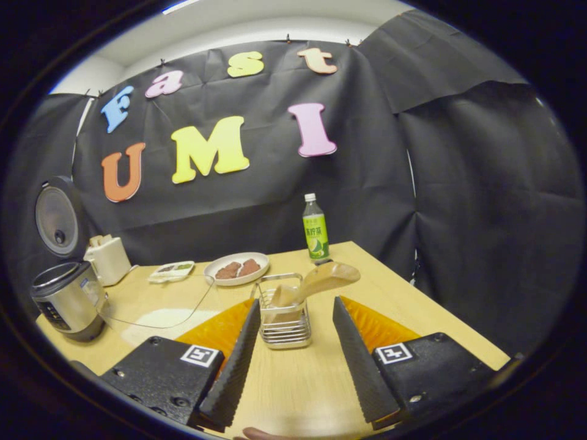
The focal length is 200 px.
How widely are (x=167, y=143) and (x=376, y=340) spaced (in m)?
0.981

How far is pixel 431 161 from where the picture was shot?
0.649 metres

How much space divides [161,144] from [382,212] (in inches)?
41.50

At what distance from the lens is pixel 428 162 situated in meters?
0.664

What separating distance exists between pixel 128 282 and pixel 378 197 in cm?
106.2

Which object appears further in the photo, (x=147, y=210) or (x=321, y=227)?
(x=147, y=210)

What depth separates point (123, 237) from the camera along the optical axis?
0.681 m

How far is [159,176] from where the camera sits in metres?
0.702

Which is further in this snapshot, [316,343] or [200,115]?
[200,115]

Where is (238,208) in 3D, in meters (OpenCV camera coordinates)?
(-0.217, -0.051, 0.763)

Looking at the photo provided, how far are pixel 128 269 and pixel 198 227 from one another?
38.6 centimetres

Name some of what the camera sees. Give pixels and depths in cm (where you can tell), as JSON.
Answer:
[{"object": "green bottle", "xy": [315, 228], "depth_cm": 53.0}, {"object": "wooden spoon", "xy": [319, 280], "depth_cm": 17.4}, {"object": "wire chopstick holder", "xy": [282, 315]}, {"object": "small divided dish", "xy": [172, 270], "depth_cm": 56.7}, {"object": "white box", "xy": [108, 258]}, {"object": "cooker", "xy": [65, 298]}]

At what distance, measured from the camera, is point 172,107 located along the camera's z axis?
0.668 meters

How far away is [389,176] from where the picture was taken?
78.5 cm

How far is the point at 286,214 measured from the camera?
78.9 centimetres

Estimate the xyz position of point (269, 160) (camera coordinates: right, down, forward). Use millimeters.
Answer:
(-96, -270, 753)

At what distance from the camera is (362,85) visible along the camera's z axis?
0.725m

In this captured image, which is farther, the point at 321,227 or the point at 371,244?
the point at 371,244
